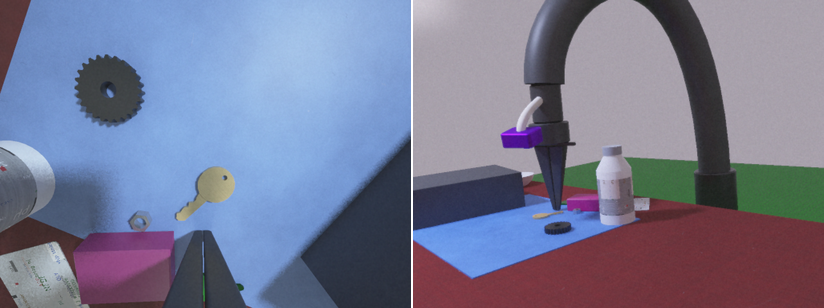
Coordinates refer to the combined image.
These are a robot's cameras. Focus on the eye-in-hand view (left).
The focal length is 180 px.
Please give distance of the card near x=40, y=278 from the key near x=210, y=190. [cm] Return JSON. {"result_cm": 16}
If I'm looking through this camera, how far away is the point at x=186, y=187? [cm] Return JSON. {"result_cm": 13}
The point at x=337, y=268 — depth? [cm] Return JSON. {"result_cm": 12}
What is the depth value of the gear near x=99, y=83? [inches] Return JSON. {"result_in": 4}
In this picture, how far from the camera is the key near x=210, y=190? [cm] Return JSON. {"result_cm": 13}
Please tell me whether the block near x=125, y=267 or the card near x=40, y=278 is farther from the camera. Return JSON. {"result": "card"}
